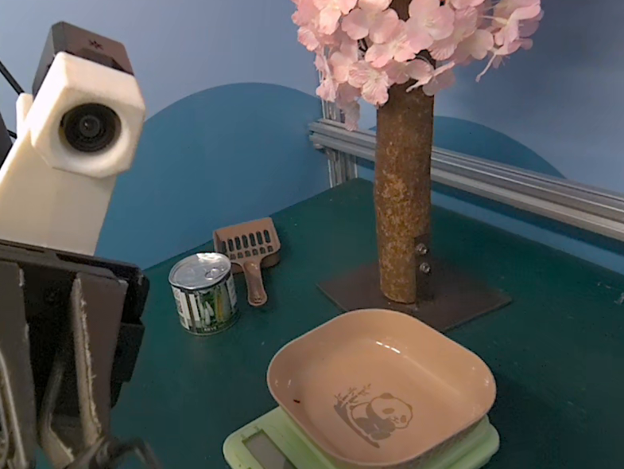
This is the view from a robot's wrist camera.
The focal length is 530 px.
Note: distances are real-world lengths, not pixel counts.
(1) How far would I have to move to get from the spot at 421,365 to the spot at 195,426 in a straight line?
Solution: about 8.4in
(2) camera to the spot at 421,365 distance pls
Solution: about 19.7in
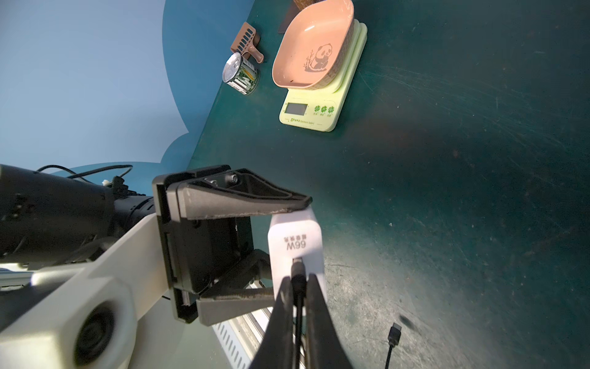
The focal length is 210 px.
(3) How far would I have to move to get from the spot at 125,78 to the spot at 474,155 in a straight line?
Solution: about 31.2in
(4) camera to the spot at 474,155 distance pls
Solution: about 8.9in
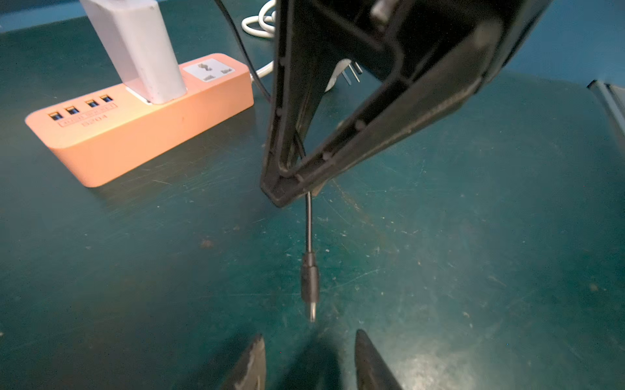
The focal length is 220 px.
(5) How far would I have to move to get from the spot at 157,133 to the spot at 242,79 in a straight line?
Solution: about 3.3in
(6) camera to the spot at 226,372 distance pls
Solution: about 3.9in
